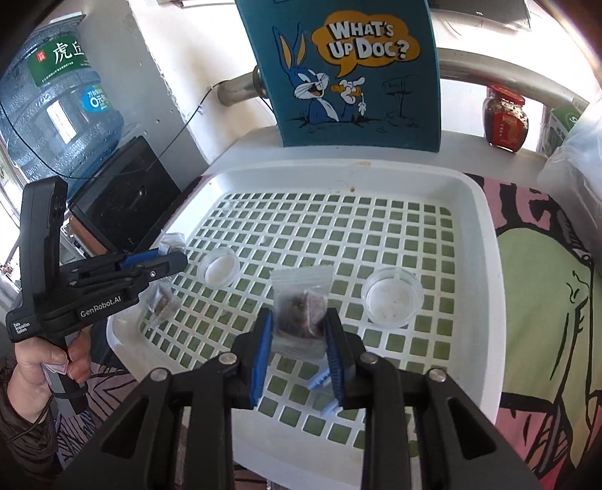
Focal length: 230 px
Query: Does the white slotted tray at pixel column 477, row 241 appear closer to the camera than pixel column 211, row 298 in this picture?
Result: yes
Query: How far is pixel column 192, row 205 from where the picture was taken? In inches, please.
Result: approximately 10.1 inches
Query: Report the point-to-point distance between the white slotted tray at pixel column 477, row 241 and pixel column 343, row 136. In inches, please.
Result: approximately 10.2 inches
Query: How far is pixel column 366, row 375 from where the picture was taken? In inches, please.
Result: approximately 2.7 inches
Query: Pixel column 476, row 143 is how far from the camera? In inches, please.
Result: approximately 10.0 inches
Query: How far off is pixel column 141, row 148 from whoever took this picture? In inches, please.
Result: approximately 13.9 inches
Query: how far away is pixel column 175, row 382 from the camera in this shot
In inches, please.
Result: approximately 2.5 inches
